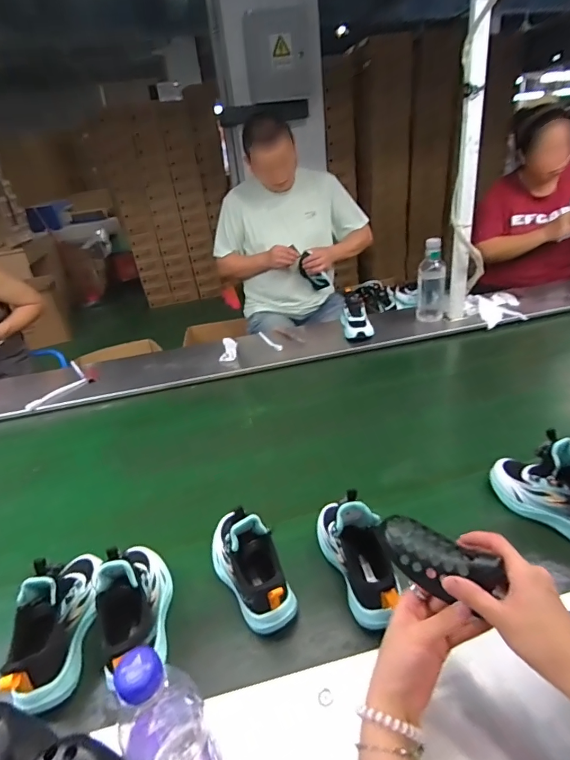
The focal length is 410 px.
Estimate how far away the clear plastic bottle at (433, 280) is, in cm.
134.9
